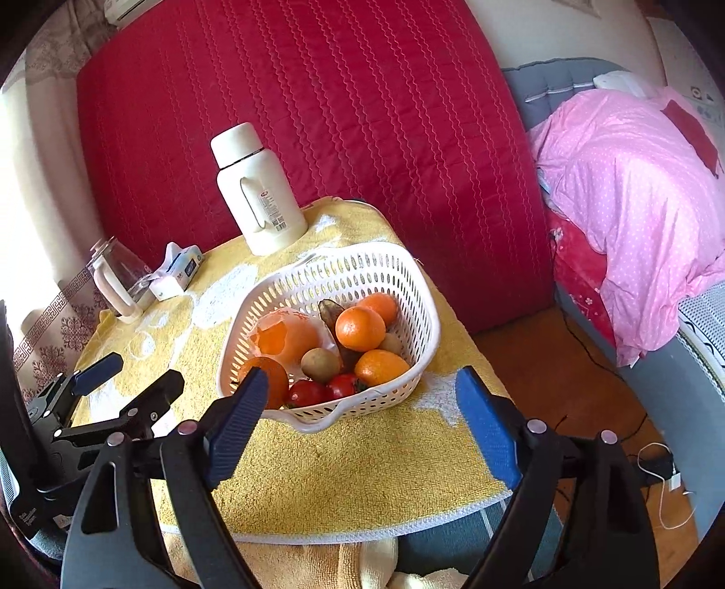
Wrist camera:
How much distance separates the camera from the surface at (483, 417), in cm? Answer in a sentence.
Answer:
The depth of the surface at (483, 417) is 8.7 centimetres.
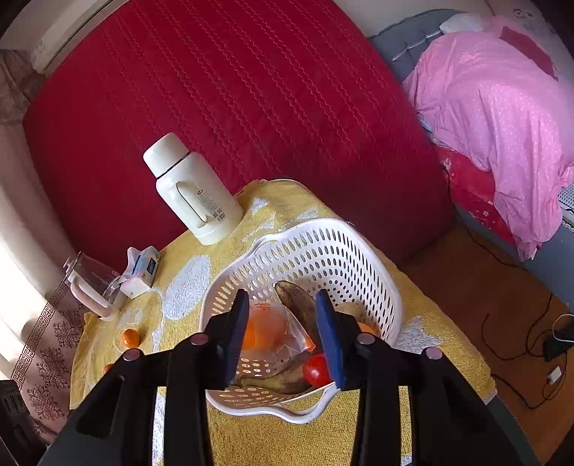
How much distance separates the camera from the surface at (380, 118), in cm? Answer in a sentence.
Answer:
The depth of the surface at (380, 118) is 82.2 centimetres.
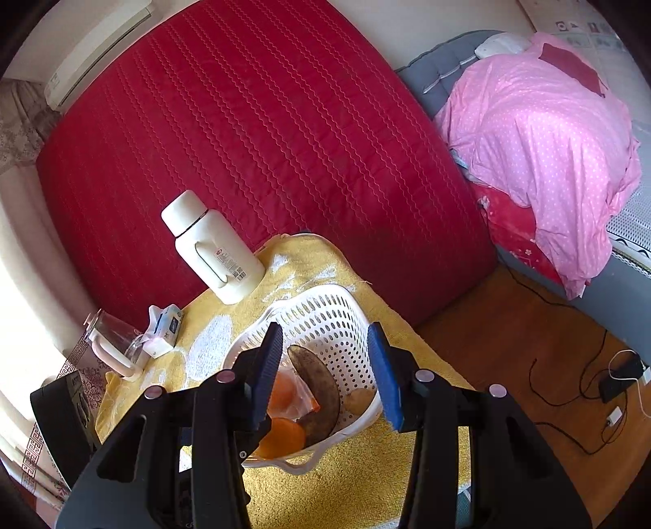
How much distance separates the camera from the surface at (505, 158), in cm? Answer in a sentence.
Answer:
The depth of the surface at (505, 158) is 69.0 centimetres.
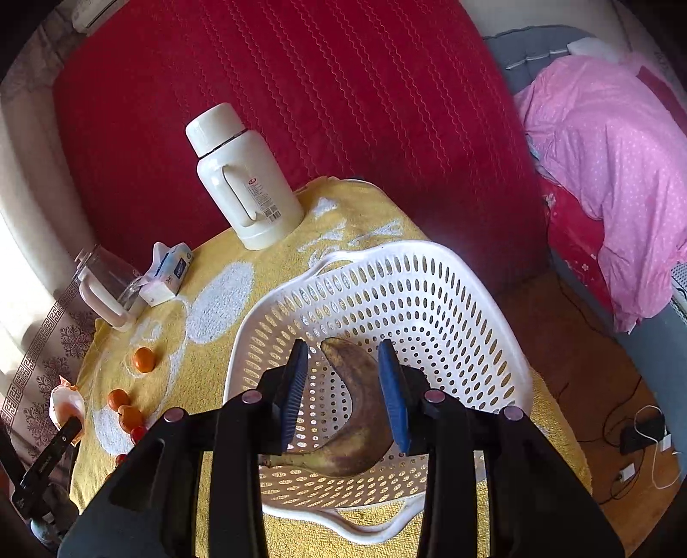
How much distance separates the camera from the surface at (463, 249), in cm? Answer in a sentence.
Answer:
The depth of the surface at (463, 249) is 87.4 centimetres.
